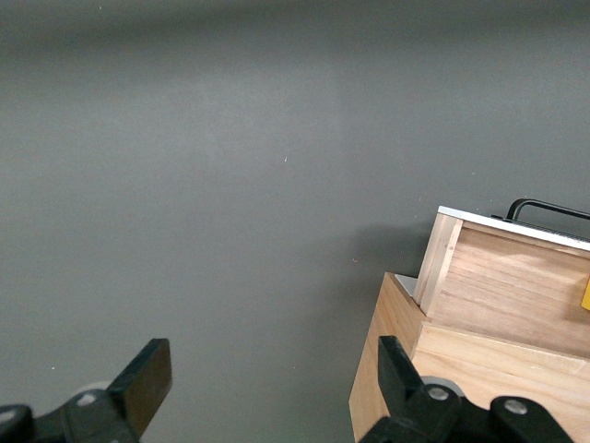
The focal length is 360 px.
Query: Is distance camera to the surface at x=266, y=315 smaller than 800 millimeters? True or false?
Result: True
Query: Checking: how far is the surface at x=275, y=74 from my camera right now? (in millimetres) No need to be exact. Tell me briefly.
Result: The scene depth at the surface at x=275, y=74 is 561 millimeters.
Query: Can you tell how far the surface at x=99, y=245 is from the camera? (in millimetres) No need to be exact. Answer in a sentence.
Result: The range from the camera to the surface at x=99, y=245 is 620 millimeters.
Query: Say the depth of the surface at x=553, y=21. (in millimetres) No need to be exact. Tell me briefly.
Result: The depth of the surface at x=553, y=21 is 534 millimeters.
